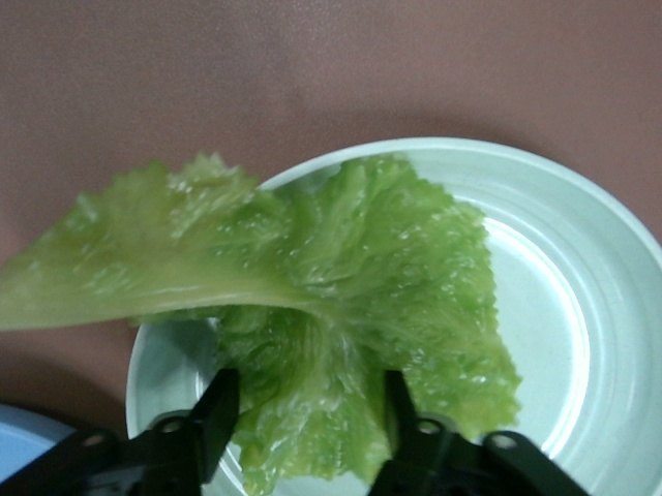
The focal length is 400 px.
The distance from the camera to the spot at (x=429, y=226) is 0.13 meters.
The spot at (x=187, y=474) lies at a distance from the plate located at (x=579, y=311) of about 0.14 meters.
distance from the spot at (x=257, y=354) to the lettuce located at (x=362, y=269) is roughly 0.05 meters
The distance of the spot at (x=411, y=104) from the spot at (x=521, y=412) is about 0.13 meters.
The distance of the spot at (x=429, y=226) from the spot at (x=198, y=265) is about 0.07 meters.
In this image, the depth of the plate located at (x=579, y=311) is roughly 0.15 meters.
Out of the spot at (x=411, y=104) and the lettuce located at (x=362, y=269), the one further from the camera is the spot at (x=411, y=104).
